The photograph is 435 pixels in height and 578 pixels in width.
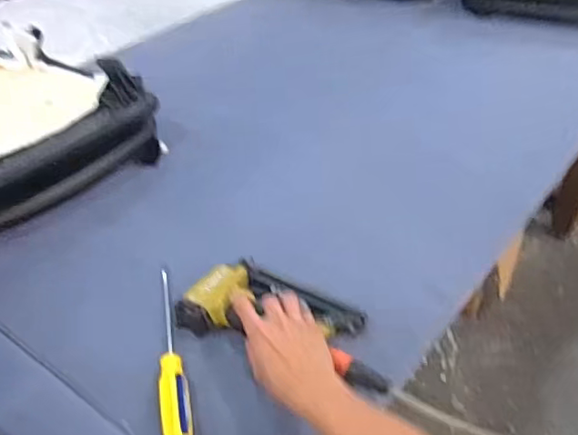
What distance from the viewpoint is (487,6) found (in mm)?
1698

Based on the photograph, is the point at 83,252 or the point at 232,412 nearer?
the point at 232,412

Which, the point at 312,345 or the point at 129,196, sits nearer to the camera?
the point at 312,345

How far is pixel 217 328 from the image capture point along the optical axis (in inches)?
26.56

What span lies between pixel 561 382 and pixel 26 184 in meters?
1.551

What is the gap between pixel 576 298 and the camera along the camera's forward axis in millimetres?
2059

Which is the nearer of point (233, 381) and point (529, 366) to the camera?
point (233, 381)

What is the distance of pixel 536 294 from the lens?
6.777ft

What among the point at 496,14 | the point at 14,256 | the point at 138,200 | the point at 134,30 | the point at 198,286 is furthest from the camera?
the point at 134,30

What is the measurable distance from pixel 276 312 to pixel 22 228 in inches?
18.66

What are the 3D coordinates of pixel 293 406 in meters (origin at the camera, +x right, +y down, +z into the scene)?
(0.004, 0.180, 0.523)

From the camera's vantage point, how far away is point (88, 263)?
0.838 m

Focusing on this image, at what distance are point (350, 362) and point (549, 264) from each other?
1.717m

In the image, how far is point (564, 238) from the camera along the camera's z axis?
2.191 meters

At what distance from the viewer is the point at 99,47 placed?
211.1cm

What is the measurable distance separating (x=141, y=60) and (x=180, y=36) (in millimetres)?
235

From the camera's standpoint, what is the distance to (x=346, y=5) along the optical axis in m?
1.844

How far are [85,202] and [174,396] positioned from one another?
1.583ft

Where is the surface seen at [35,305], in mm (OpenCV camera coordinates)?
(-364, 124, 751)

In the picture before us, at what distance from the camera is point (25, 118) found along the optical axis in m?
0.930

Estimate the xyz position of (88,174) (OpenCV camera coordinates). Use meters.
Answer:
(-0.348, -0.074, 0.944)

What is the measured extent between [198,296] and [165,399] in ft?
0.495

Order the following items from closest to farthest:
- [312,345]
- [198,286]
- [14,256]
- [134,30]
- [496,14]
1. [312,345]
2. [198,286]
3. [14,256]
4. [496,14]
5. [134,30]
